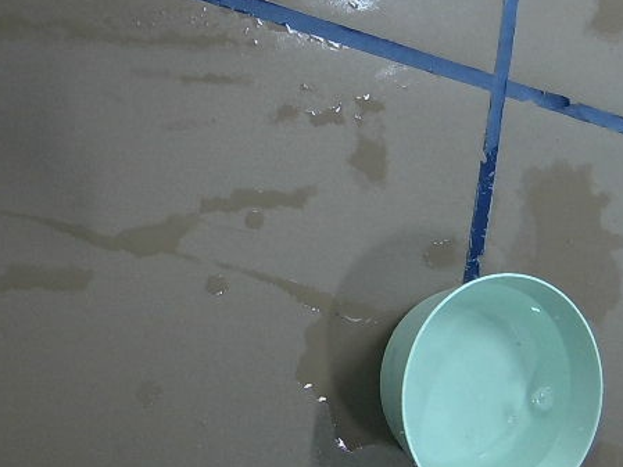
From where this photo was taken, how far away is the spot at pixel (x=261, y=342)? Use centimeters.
Approximately 32 cm.
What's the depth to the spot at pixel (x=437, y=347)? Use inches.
14 in or so.
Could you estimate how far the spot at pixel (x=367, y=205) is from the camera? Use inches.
Looks like 14 in.
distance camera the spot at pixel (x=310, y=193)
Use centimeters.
Somewhere near 34 cm.
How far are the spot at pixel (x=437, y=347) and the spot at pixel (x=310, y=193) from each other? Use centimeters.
I get 11 cm.
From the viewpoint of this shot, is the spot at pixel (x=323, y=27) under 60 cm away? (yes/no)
Yes
